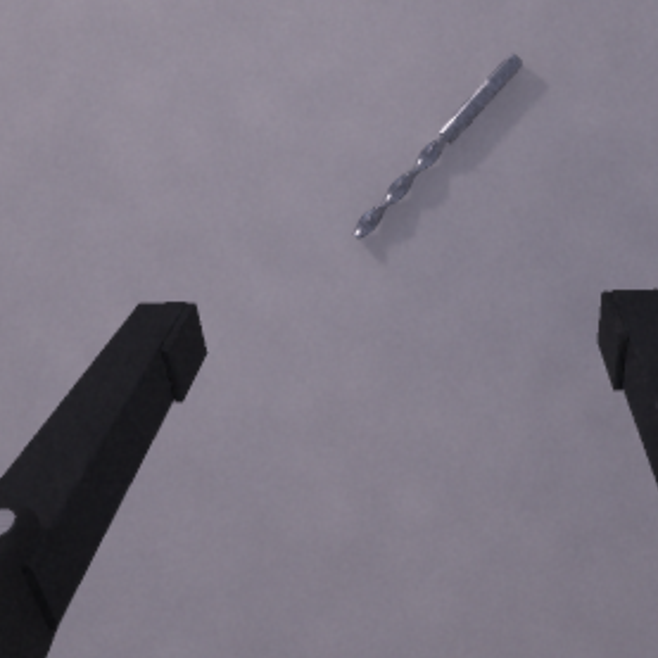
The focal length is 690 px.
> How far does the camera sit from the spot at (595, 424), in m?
0.176
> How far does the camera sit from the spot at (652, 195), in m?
0.174
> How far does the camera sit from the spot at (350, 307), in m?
0.211
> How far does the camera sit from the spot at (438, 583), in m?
0.191
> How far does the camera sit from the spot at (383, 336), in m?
0.205
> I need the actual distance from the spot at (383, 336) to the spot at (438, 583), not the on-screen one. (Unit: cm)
6.8
